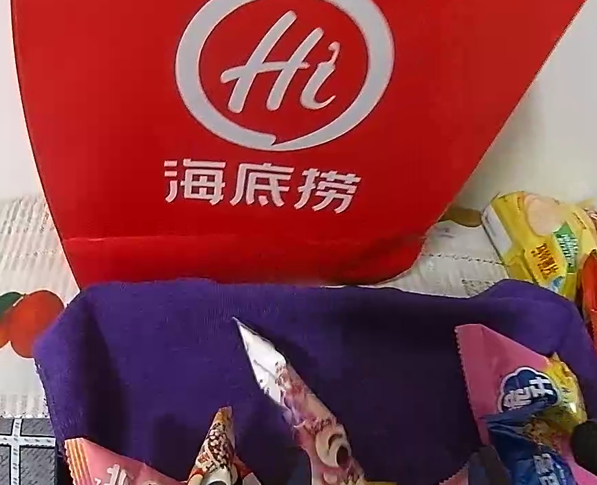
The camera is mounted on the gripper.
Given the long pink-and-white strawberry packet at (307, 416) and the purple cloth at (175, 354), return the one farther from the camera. purple cloth
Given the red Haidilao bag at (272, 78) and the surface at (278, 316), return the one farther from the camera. surface at (278, 316)
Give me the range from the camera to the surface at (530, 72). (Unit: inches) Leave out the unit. 6.4
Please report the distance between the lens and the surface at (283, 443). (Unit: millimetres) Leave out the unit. 204
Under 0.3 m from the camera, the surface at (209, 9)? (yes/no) Yes
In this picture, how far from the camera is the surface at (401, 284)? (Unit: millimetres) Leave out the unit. 306
